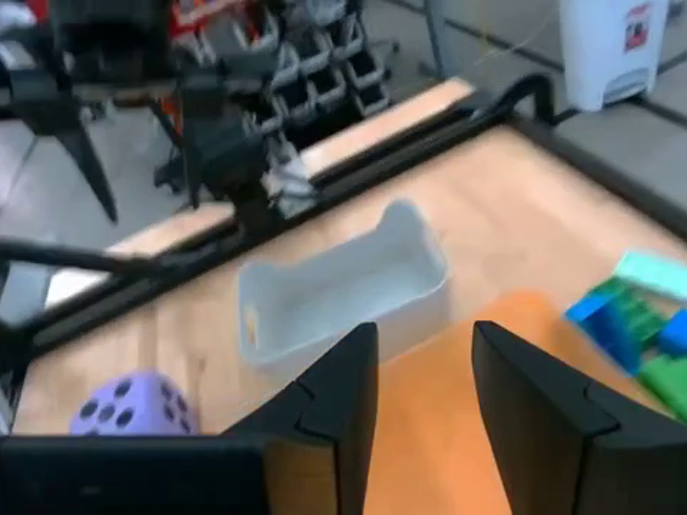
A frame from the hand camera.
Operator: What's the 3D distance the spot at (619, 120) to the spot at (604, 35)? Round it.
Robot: Roughly 14 inches
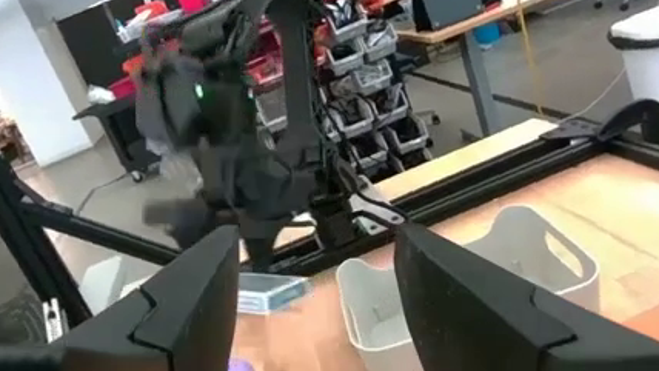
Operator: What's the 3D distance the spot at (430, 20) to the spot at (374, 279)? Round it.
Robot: Roughly 74 inches
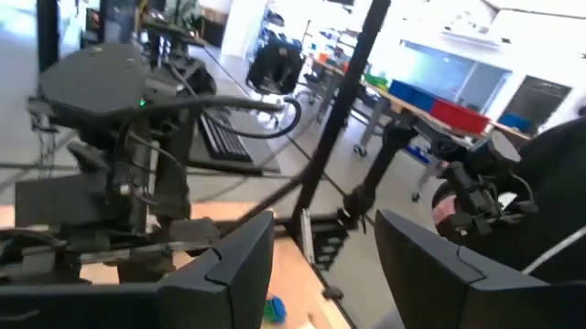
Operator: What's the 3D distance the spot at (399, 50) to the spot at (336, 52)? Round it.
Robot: Roughly 45 inches
